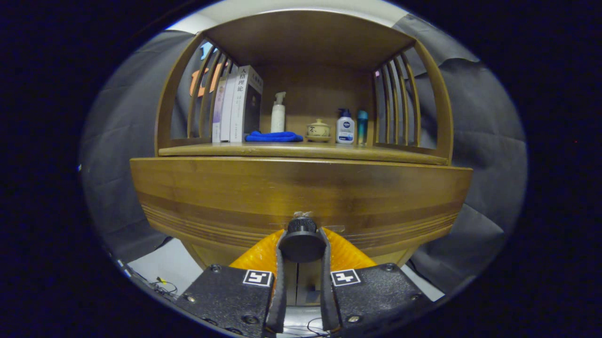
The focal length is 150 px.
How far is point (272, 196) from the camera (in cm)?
15.3
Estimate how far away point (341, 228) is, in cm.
16.8
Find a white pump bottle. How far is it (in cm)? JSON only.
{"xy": [277, 113], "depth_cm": 43.3}
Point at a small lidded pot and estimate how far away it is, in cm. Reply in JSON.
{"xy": [318, 129], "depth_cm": 42.3}
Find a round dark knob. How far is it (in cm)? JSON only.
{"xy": [301, 241], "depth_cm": 10.3}
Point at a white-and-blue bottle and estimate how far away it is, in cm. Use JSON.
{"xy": [345, 126], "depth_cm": 45.5}
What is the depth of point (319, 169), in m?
0.15
